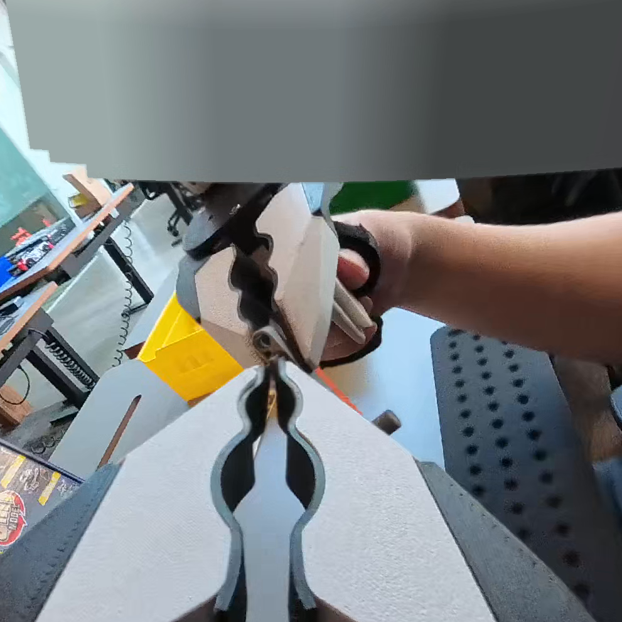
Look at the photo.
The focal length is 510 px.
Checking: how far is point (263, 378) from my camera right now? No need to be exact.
12 cm
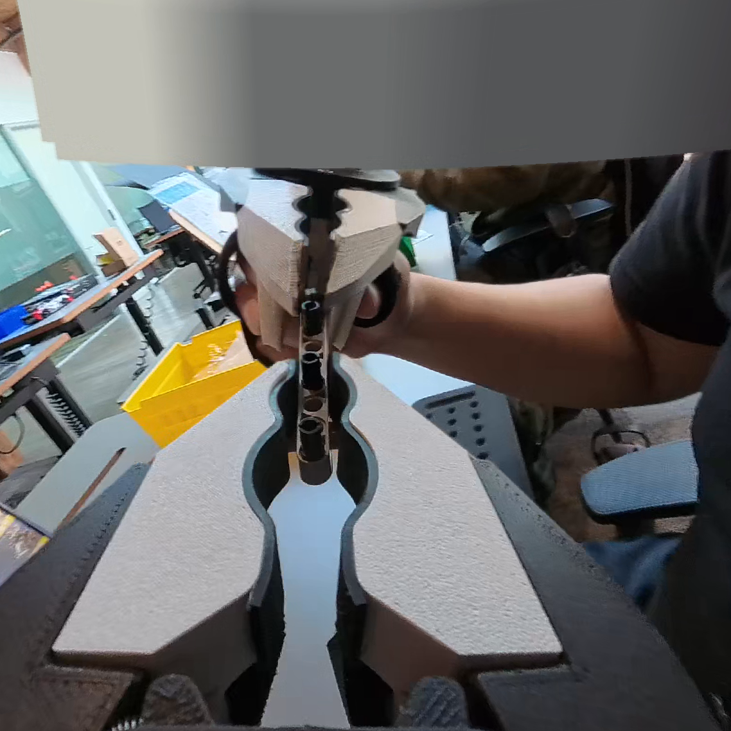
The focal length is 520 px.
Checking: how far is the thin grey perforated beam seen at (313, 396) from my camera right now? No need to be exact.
13 cm
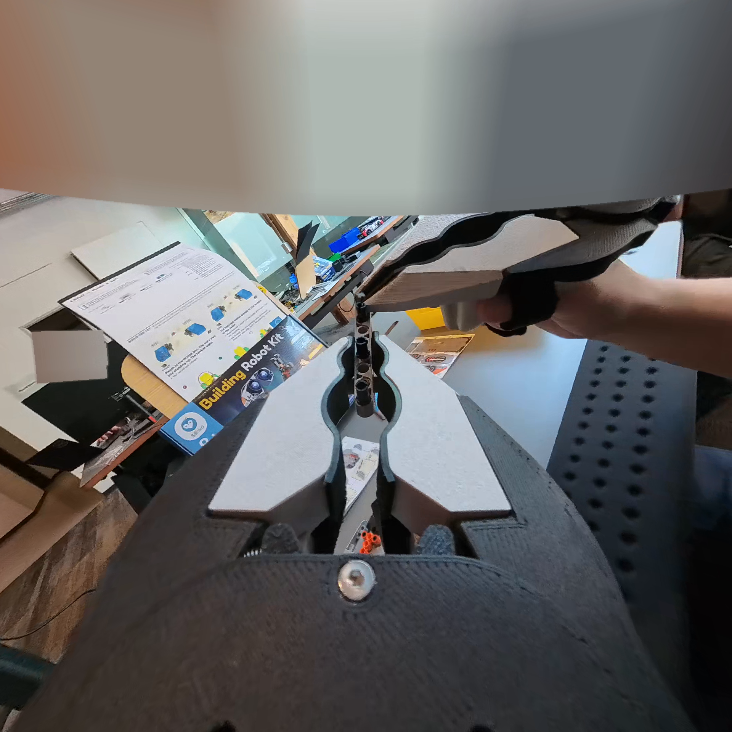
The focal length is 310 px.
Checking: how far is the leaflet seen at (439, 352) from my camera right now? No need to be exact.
64 cm
